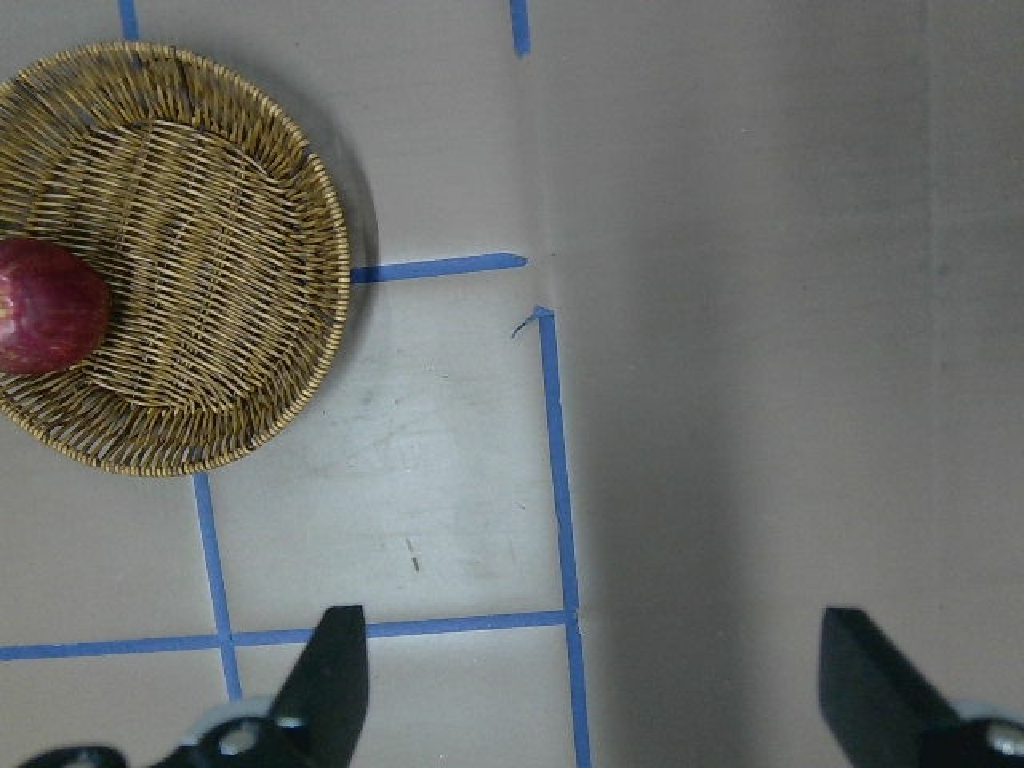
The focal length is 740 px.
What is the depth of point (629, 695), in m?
0.500
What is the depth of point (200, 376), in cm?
47.5
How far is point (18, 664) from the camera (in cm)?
51.6
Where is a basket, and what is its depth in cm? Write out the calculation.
Pixel: (148, 160)
Edges: (175, 48), (175, 474)
Apparent span = 474 − 48 = 426 px
True span ≈ 24.9 cm
Distance = focal length × true span ÷ apparent span = 740 × 24.9 ÷ 426 = 43.3 cm
